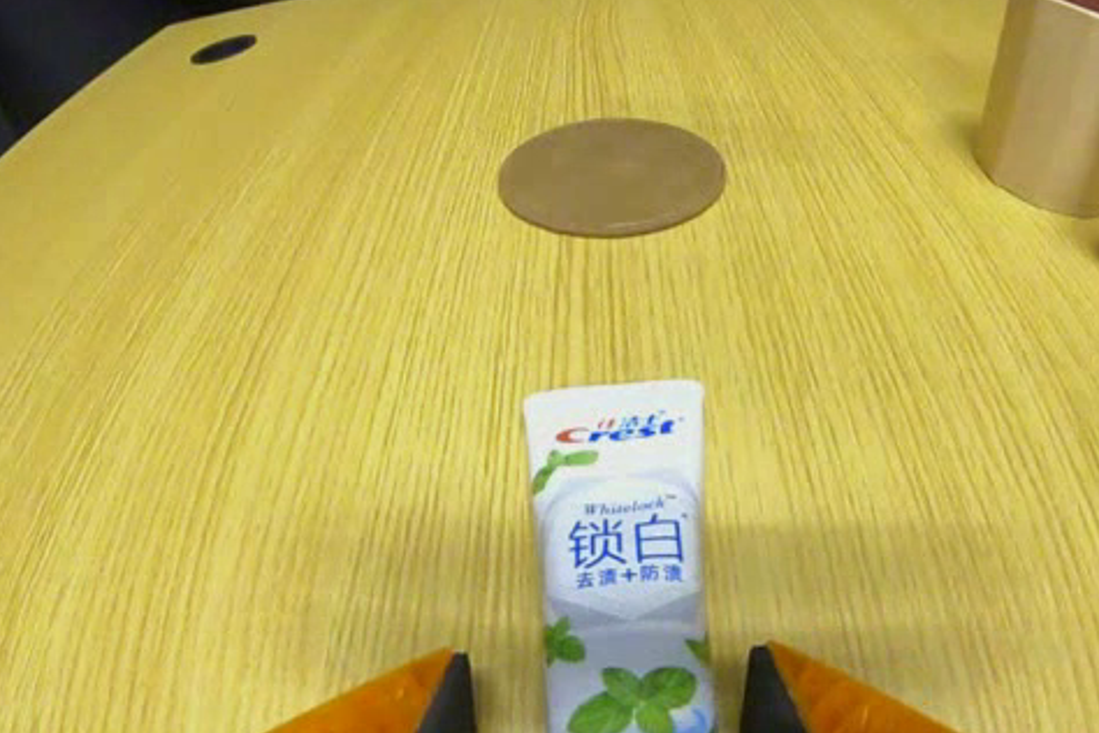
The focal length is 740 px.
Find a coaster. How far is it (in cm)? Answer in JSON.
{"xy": [613, 177], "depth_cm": 29.1}
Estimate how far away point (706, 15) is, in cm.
43.1
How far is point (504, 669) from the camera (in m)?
0.153
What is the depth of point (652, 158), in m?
0.299
